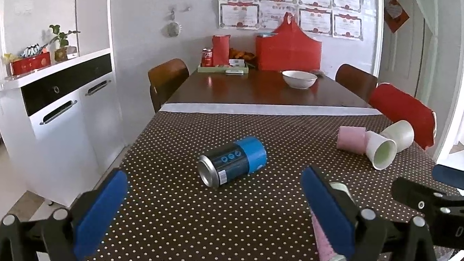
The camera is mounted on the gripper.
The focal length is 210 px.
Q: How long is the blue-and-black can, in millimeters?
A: Roughly 127 mm at its longest.
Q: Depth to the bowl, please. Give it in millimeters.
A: I'd say 896 mm.
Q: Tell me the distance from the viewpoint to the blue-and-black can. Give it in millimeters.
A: About 359 mm.
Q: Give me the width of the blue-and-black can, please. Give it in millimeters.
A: 61 mm
